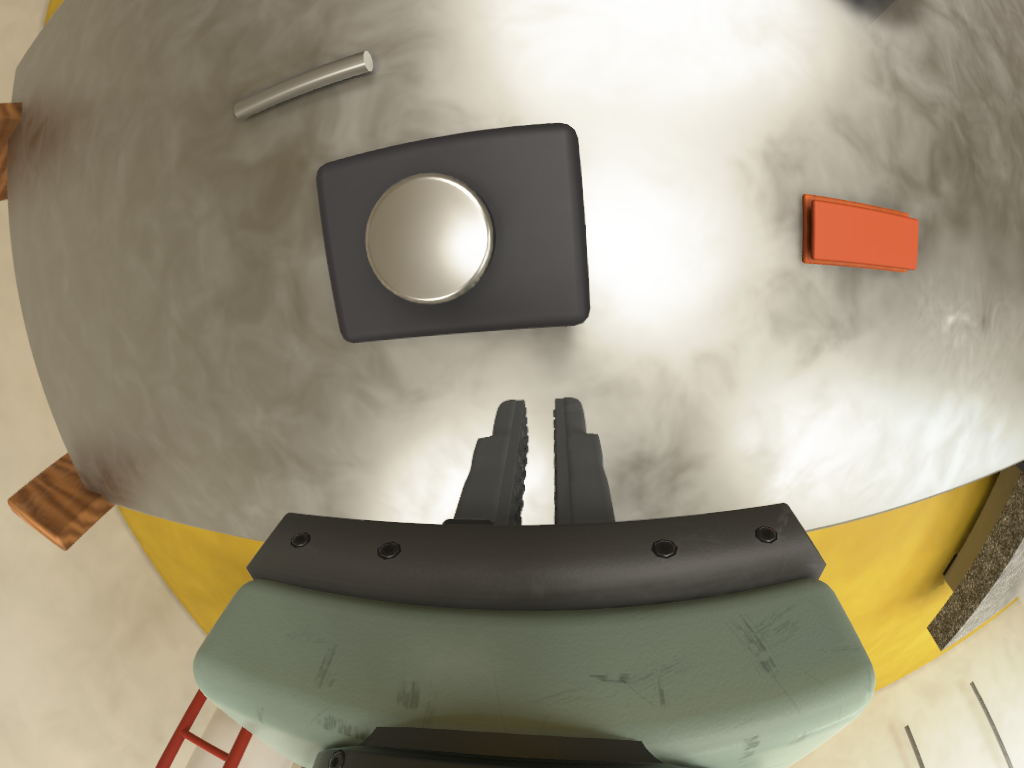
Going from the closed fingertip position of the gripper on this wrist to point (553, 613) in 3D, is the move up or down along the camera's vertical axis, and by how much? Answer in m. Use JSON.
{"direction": "down", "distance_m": 0.020}

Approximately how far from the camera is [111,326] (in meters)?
0.299

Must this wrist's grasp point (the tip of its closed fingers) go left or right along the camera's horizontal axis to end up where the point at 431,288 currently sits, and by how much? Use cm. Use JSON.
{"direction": "left", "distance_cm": 5.1}

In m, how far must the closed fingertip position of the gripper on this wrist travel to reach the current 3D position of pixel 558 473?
0.052

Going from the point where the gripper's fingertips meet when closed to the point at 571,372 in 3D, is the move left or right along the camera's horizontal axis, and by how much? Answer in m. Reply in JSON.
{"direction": "right", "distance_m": 0.029}

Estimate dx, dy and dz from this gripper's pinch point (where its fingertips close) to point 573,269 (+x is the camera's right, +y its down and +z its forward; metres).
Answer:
(0.022, -0.078, 0.053)

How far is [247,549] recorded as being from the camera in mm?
1581

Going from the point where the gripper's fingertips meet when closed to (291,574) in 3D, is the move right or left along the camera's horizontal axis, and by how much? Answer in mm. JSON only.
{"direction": "left", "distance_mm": 53}

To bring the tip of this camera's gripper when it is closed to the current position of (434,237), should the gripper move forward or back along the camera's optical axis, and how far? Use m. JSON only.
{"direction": "forward", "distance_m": 0.020}

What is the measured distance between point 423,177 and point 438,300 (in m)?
0.061

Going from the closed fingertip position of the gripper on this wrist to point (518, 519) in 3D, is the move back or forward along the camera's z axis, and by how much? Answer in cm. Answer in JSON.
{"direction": "back", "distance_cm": 4.6}

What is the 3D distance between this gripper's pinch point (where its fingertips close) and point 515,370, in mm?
120

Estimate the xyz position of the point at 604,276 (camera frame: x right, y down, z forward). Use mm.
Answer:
(59, -69, 250)

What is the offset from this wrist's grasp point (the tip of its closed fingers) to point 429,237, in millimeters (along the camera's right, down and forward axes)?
(-51, -85, 20)

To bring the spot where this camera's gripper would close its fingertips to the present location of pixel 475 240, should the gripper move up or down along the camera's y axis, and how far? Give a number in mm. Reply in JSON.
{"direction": "up", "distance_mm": 82}

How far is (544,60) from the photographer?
0.198m

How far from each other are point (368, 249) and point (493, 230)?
0.063 m

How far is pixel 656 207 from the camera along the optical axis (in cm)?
22.9

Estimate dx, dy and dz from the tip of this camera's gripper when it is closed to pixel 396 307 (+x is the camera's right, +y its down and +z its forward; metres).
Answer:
(-0.080, -0.060, 0.070)

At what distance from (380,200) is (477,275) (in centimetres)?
6.2
